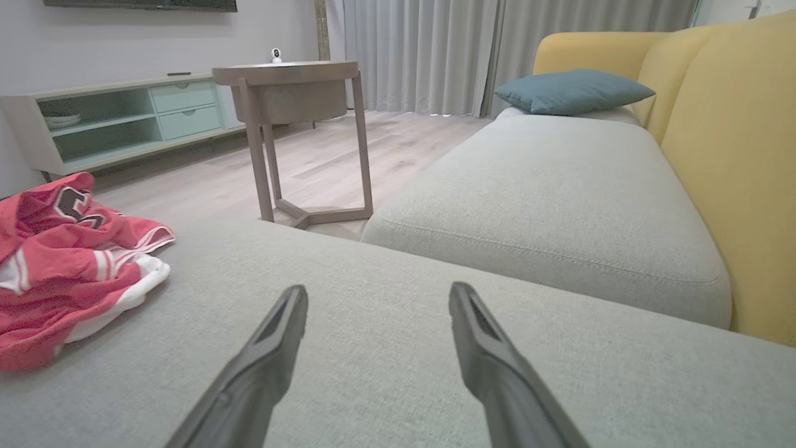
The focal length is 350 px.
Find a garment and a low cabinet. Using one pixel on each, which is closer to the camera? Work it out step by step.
Garment: pixel (43, 266), depth: about 30.0 cm
Low cabinet: pixel (122, 117), depth: about 190.1 cm
Compare the depths: 30.0 < 190.1
Closer: garment
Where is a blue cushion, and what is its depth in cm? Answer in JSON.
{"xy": [569, 91], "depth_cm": 136.1}
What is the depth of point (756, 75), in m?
0.579
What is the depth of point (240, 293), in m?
0.362
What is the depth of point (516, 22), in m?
2.985
